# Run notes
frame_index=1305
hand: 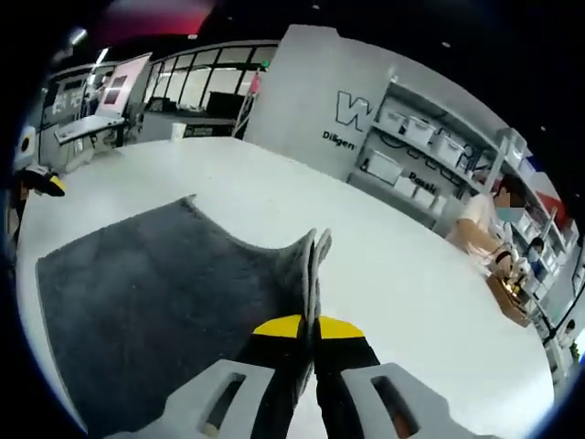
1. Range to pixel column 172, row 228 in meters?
0.261
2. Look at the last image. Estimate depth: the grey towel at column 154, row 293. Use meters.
0.165
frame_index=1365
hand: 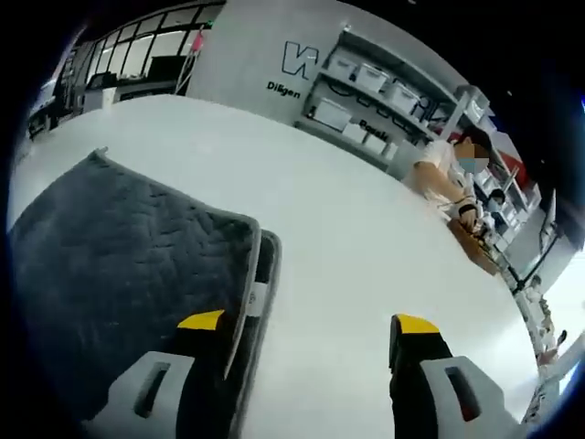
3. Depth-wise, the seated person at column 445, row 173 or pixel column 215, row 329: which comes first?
pixel column 215, row 329
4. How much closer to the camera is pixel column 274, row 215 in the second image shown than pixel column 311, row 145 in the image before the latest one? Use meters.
2.534
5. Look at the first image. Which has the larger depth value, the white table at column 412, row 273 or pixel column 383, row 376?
white table at column 412, row 273
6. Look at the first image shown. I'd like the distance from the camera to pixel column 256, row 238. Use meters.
0.335
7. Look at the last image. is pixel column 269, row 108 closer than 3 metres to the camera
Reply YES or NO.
YES
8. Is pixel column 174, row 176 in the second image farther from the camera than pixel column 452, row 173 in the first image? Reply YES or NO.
NO
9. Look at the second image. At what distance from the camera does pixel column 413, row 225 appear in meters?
0.466
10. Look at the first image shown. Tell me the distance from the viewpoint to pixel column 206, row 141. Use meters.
0.835
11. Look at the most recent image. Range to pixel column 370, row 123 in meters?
2.467
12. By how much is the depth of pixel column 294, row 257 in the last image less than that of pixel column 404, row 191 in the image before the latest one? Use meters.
1.965
